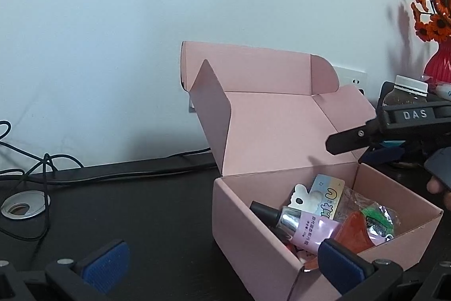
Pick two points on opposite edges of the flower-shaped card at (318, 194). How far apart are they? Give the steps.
Physical size ~ 4.4 cm
Edge pixels: (294, 187), (339, 200)
Size in the image = sqrt((339 - 294)**2 + (200 - 187)**2) = 47 px
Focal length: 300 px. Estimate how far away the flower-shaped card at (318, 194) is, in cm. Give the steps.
Distance from the camera = focal length * physical size / size in the image = 300 * 4.4 / 47 = 28.1 cm
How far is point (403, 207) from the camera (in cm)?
24.9
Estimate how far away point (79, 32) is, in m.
0.319
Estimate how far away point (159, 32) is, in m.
0.371
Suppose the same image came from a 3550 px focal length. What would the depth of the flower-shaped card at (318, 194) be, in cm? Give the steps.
Distance from the camera = focal length * physical size / size in the image = 3550 * 4.4 / 47 = 332.3 cm
